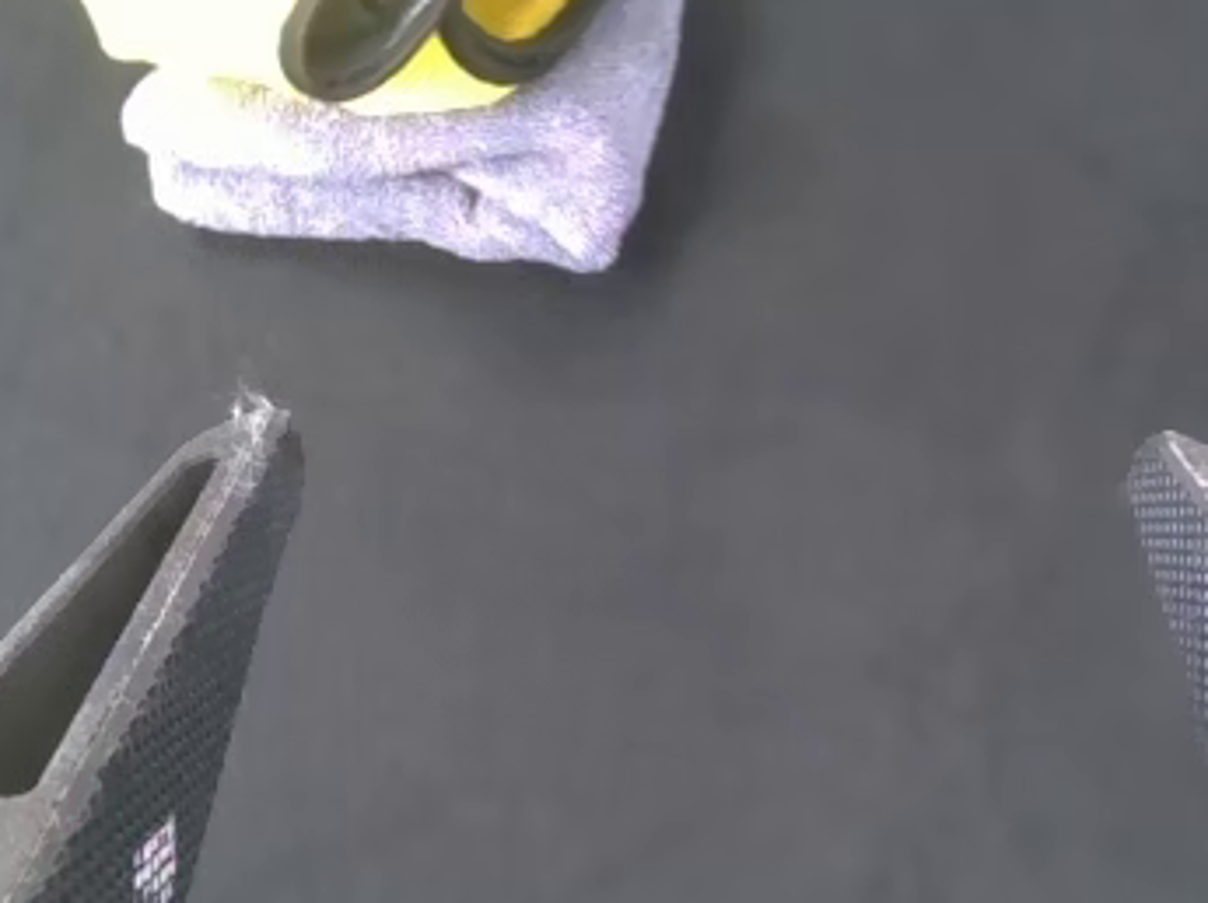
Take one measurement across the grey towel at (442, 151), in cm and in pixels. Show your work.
True size ≈ 16.0 cm
Edge pixels: (196, 223), (666, 87)
Apparent size = √((666 - 196)² + (223 - 87)²) = 489 px
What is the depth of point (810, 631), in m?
0.352
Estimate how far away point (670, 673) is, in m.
0.353
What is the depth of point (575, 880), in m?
0.345
